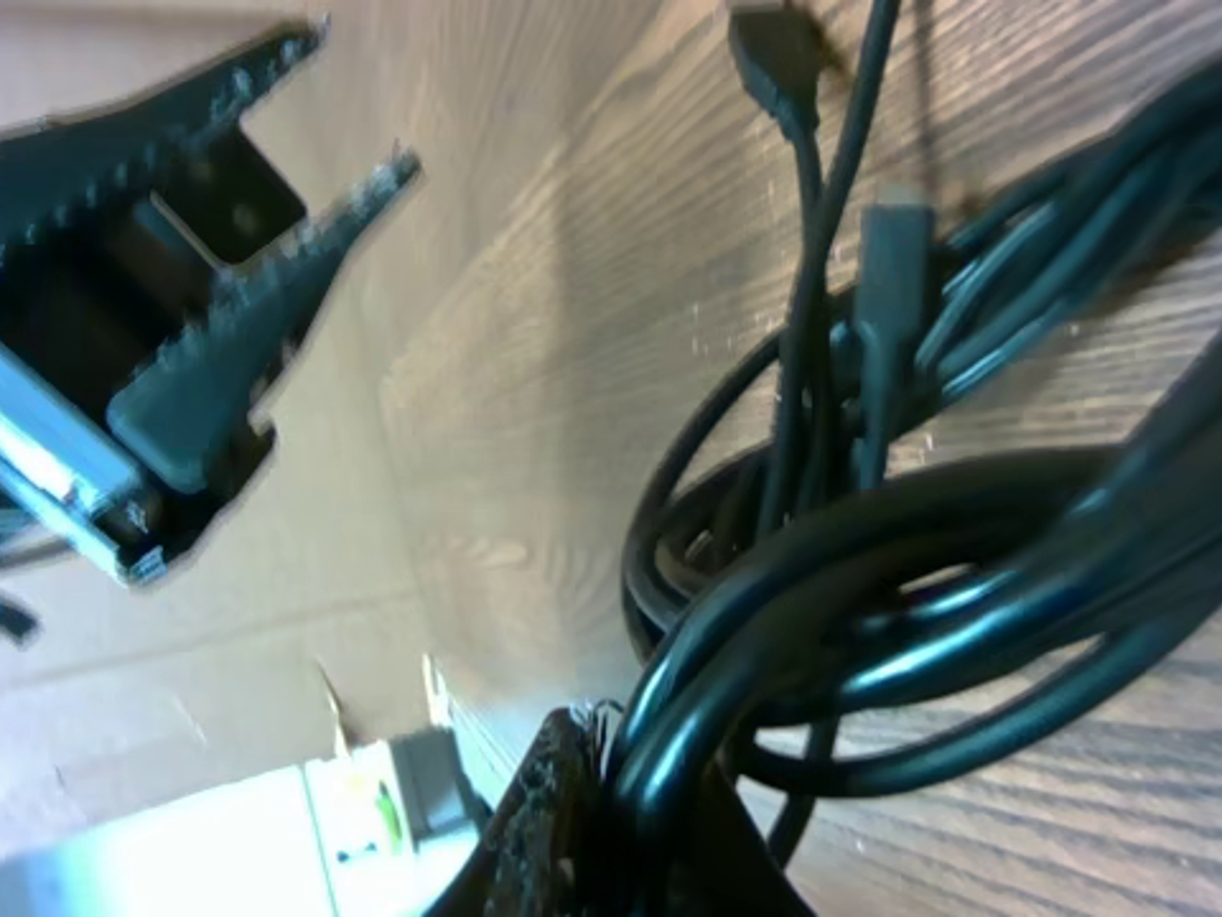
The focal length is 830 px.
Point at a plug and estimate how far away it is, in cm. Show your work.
Position in the image: (777, 49)
Opposite edges: (741, 78), (825, 57)
Apparent size = sqrt((825 - 741)^2 + (78 - 57)^2) = 87 px
True size: about 1.9 cm
Distance from the camera = focal length * true size / apparent size = 830 * 1.9 / 87 = 18.1 cm
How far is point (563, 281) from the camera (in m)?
0.348
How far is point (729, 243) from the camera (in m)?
0.232
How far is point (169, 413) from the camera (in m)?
0.163
